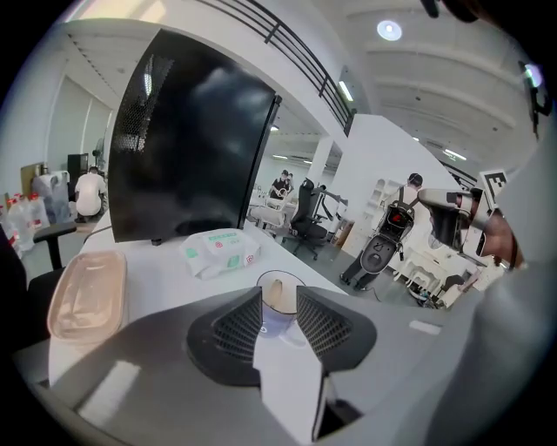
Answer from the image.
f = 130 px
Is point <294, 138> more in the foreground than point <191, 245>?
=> no
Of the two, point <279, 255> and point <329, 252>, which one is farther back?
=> point <329, 252>
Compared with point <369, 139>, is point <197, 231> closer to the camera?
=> yes
